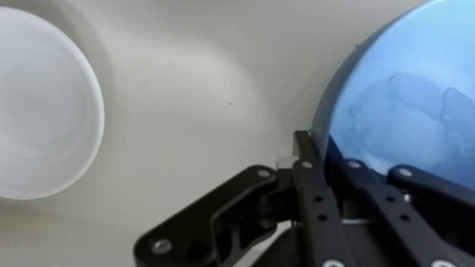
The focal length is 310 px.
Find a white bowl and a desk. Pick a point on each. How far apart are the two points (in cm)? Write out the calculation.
White bowl: at (40, 103), depth ≈ 23.8 cm
Desk: at (200, 90), depth ≈ 24.0 cm
Offset across the image ≈ 12.3 cm
Depth offset = 24.0 - 23.8 = 0.2 cm
Straight-line distance = √(offset across the image² + depth offset²) = √(12.3² + 0.2²) = 12.3 cm
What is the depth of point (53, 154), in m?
0.242
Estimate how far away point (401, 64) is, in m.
0.187
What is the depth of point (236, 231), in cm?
10.5
